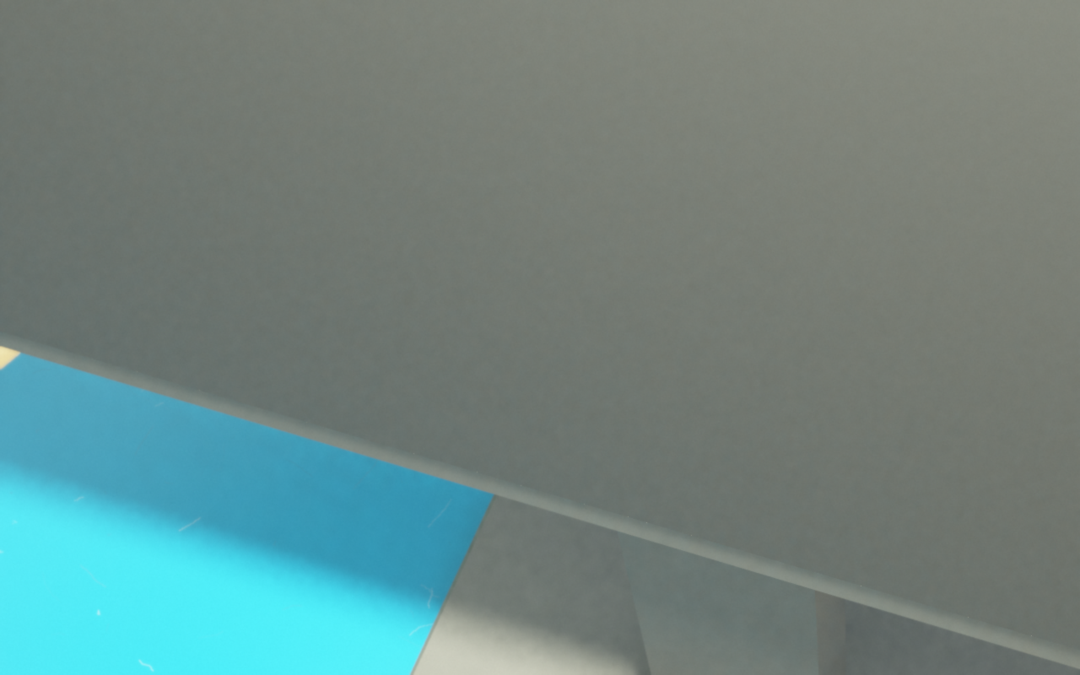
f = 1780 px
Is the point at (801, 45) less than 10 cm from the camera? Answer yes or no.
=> No
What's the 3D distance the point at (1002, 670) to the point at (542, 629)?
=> 14.9 cm
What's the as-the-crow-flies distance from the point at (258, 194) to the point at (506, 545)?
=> 25.9 cm
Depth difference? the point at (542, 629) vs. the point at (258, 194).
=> 21.3 cm
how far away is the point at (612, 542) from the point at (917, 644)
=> 10.7 cm
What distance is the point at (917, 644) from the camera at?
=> 57.4 cm
